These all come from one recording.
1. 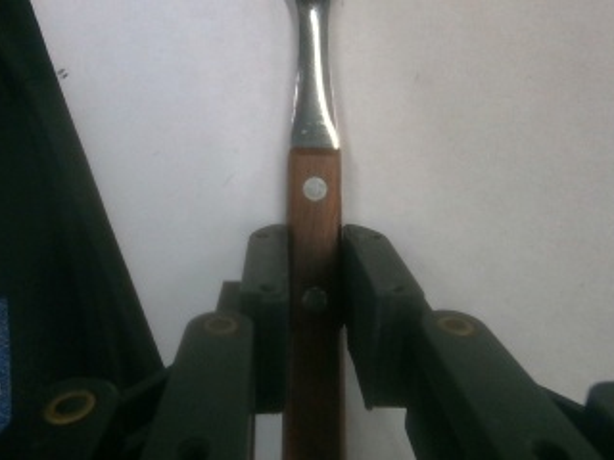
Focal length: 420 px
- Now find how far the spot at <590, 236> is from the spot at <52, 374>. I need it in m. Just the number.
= 0.15
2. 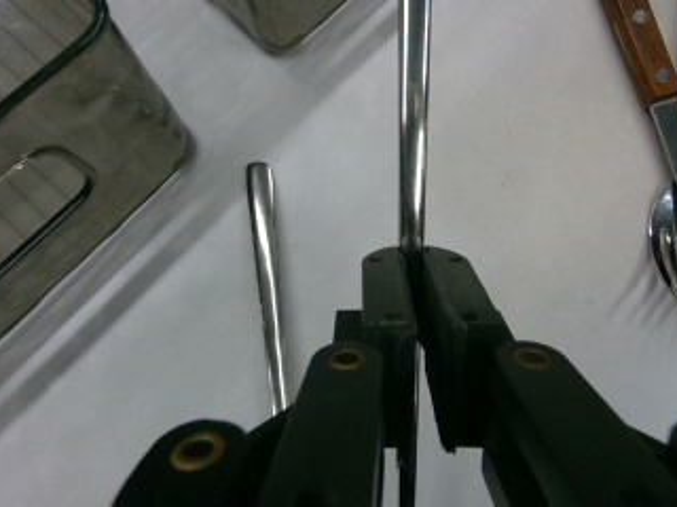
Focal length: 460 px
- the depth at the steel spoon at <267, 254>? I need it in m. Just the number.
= 0.18
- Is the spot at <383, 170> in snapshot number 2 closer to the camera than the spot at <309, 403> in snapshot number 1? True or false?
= False.
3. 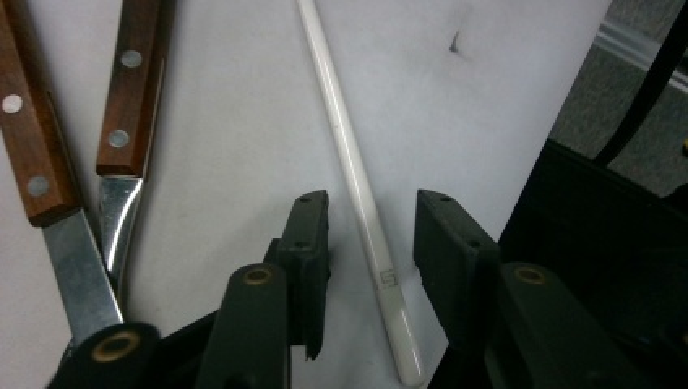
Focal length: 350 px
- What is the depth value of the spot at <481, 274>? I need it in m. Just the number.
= 0.07
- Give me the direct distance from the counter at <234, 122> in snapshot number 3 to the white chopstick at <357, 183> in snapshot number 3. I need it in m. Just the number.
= 0.05
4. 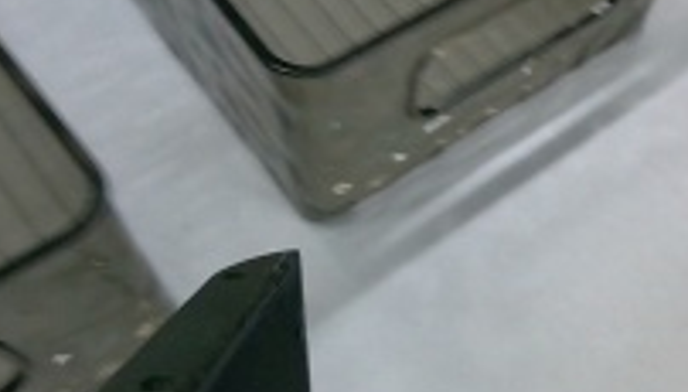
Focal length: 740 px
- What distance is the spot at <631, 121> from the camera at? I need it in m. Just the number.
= 0.25
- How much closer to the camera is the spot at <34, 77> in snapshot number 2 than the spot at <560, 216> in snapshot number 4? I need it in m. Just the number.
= 0.12
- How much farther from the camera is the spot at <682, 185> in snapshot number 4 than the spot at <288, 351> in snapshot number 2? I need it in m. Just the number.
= 0.06
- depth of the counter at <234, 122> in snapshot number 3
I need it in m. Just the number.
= 0.12
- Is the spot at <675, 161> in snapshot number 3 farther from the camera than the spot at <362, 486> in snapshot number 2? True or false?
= True.
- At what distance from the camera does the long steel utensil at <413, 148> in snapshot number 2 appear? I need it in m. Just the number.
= 0.09
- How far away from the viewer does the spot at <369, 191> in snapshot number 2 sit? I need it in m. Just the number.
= 0.18
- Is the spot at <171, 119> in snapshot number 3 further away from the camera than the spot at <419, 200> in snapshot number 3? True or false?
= True.
